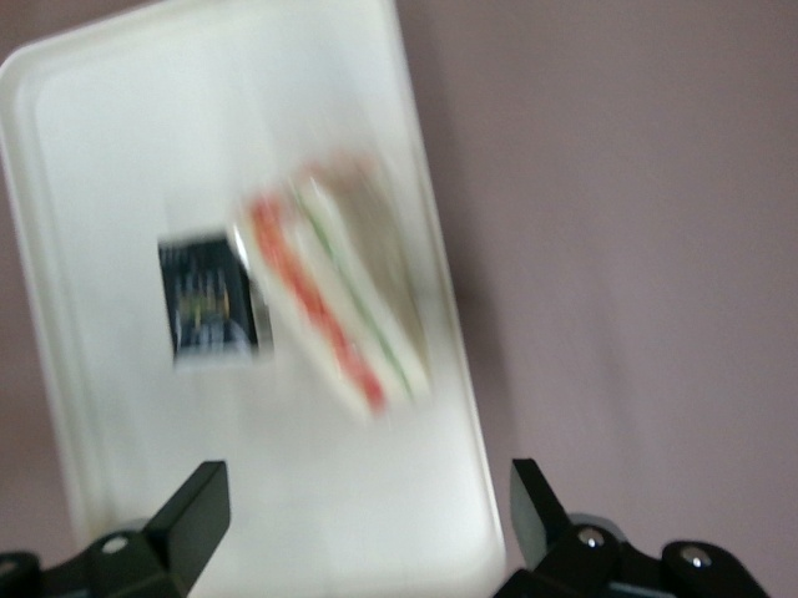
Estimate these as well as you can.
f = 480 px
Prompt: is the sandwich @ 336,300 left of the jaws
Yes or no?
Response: Yes

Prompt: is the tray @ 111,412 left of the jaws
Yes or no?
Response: Yes

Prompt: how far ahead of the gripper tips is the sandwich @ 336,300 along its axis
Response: Something like 6.6 centimetres.

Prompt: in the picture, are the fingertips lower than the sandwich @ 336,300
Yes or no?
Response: Yes.

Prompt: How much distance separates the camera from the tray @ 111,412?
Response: It's roughly 31.5 centimetres from the lens.

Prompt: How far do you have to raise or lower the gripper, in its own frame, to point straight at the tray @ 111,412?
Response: You'd move 4.2 centimetres down.

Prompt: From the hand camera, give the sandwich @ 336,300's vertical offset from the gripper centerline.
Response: You need 4.5 centimetres up.

